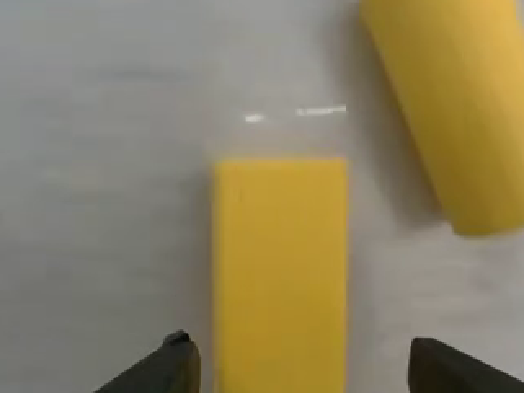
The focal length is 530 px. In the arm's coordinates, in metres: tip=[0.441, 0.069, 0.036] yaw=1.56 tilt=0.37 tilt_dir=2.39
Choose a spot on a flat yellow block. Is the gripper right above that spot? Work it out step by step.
Flat yellow block: pixel (279, 359)
Spot straight below the gripper: (306, 356)
Gap right in the picture ≈ -0.005 m
Gap up in the picture ≈ -0.001 m
Picture right, in the arm's axes = (cos(yaw), sin(yaw)) = (cos(1.56), sin(1.56)) = (0.011, 1.000)
Picture up, in the arm's axes = (-sin(yaw), cos(yaw)) = (-1.000, 0.011)
Move = gap right × picture right + gap up × picture up = -0.005 × (0.011, 1.000) + (-0.001) × (-1.000, 0.011) = (0.001, -0.005) m
New position = tip + move = (0.441, 0.069) + (0.001, -0.005) = (0.442, 0.064) m
Length of the move = √(0.001² + (-0.005)²) = 0.005 m
Lined up (within 0.02 m)? 0.005 < 0.02, so yes
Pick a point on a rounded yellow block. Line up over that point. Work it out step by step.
Rounded yellow block: pixel (470, 95)
Spot straight below the gripper: (306, 356)
Gap right in the picture ≈ 0.031 m
Gap up in the picture ≈ 0.052 m
Picture right, in the arm's axes = (cos(yaw), sin(yaw)) = (cos(1.56), sin(1.56)) = (0.011, 1.000)
Picture up, in the arm's axes = (-sin(yaw), cos(yaw)) = (-1.000, 0.011)
Move = gap right × picture right + gap up × picture up = 0.031 × (0.011, 1.000) + 0.052 × (-1.000, 0.011) = (-0.052, 0.032) m
New position = tip + move = (0.441, 0.069) + (-0.052, 0.032) = (0.389, 0.101) m
Length of the move = √((-0.052)² + 0.032²) = 0.061 m
Lined up already (within 0.02 m)? 0.061 ≥ 0.02, so no
